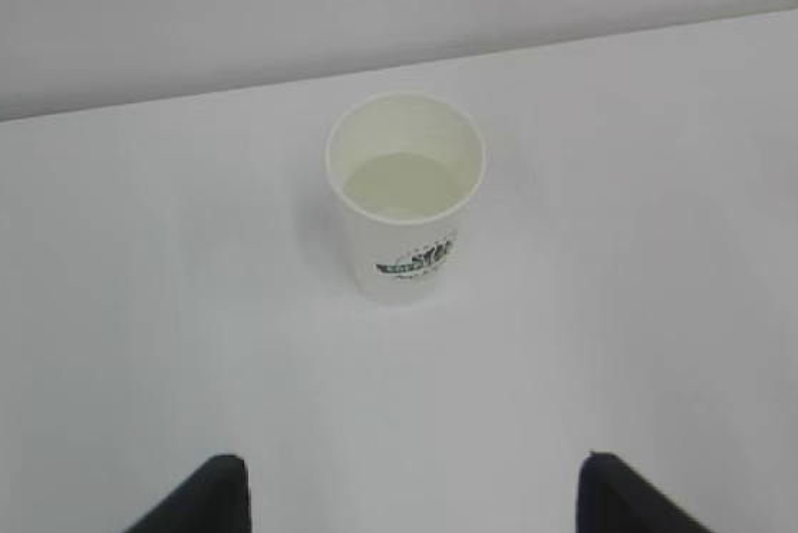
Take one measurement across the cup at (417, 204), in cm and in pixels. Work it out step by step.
Real span ≈ 10.7 cm
Edge pixels: (387, 93), (437, 276)
Apparent span = √((437 − 387)² + (276 − 93)²) = 190 px
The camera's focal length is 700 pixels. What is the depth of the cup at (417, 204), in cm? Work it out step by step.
Depth = focal length × real span ÷ apparent span = 700 × 10.7 ÷ 190 = 39.4 cm
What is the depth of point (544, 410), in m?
0.428
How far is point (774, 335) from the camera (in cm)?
45.7
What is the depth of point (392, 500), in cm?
39.9
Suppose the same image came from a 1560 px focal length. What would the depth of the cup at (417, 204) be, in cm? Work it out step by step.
Depth = focal length × real span ÷ apparent span = 1560 × 10.7 ÷ 190 = 87.9 cm
